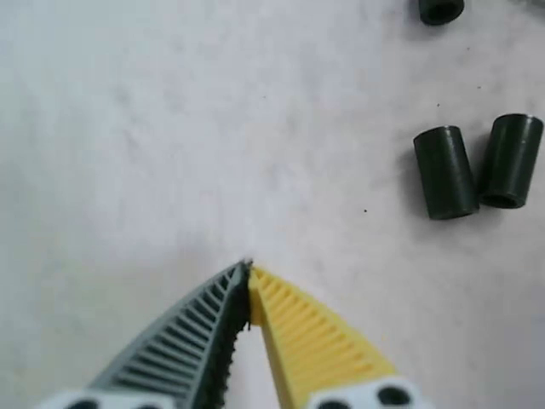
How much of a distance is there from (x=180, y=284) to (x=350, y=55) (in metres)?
0.124

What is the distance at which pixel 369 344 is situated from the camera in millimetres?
92

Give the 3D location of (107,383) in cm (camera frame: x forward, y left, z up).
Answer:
(8.1, 3.5, -3.7)

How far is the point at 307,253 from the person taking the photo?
0.507ft

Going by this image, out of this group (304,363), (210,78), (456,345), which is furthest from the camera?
(210,78)

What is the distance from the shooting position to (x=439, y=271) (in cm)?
14.8

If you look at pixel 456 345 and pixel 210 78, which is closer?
pixel 456 345

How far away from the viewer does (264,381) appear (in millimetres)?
145

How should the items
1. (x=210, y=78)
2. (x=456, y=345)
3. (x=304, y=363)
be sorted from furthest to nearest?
1. (x=210, y=78)
2. (x=456, y=345)
3. (x=304, y=363)

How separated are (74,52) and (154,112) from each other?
2.19 inches

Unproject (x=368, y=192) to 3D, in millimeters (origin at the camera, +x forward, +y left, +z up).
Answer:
(158, -39, 6)

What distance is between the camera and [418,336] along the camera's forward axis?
5.66 inches

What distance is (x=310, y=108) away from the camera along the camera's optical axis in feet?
0.555

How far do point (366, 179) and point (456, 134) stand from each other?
37mm

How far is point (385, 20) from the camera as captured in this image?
0.176 meters

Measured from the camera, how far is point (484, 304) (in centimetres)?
14.4

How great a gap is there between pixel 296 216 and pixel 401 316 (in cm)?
5.6

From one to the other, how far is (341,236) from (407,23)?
10.2 cm

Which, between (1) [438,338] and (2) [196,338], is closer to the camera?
(2) [196,338]

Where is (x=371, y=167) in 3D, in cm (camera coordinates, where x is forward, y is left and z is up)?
(16.0, -4.1, 1.6)

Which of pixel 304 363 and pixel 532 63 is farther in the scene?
pixel 532 63

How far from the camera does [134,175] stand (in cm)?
16.9

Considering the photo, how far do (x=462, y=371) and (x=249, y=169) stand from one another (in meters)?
0.113
